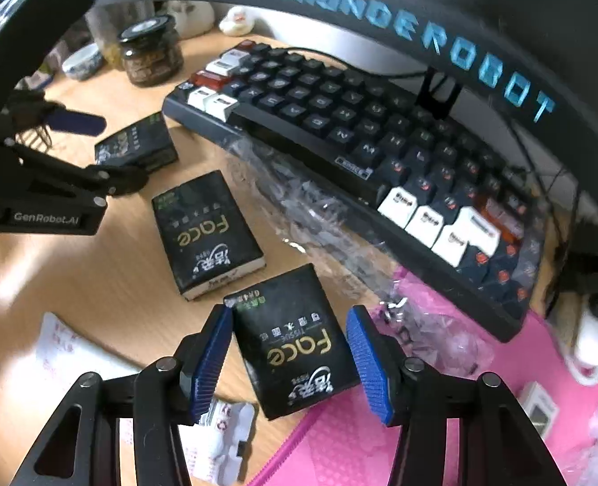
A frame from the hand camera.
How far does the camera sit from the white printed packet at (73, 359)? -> The depth of the white printed packet at (73, 359) is 109 mm.
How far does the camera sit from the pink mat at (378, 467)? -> The depth of the pink mat at (378, 467) is 106 mm.
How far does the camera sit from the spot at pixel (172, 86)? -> The depth of the spot at pixel (172, 86) is 223 mm.
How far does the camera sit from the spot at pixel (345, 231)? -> The depth of the spot at pixel (345, 231) is 151 mm.
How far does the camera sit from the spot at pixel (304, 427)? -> The depth of the spot at pixel (304, 427) is 115 mm.
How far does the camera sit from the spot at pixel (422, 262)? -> The depth of the spot at pixel (422, 262) is 139 mm.
